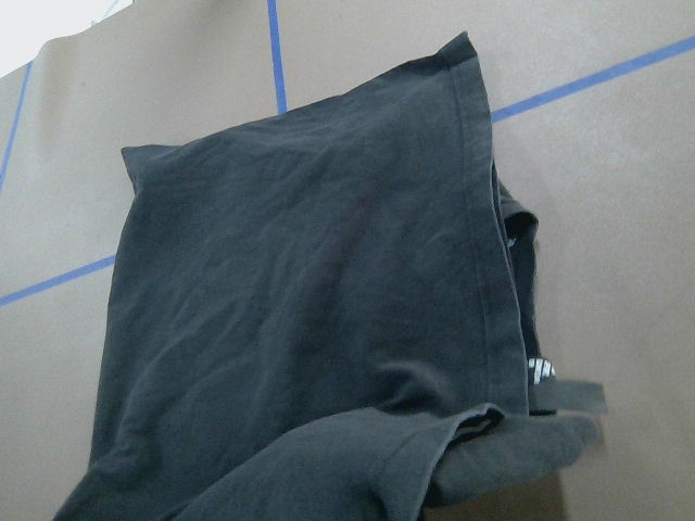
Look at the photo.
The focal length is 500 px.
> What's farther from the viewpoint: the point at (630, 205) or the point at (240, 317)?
the point at (240, 317)
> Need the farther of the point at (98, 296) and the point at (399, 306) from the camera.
the point at (98, 296)
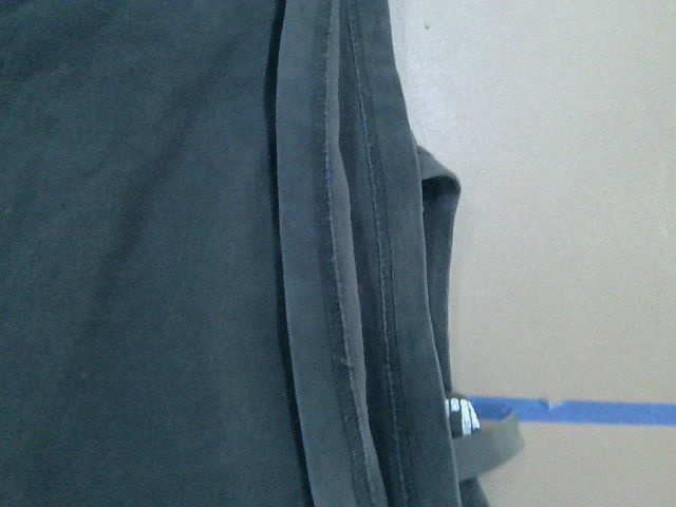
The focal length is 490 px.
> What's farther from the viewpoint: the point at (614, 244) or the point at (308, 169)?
the point at (614, 244)
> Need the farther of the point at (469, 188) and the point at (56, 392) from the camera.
the point at (469, 188)
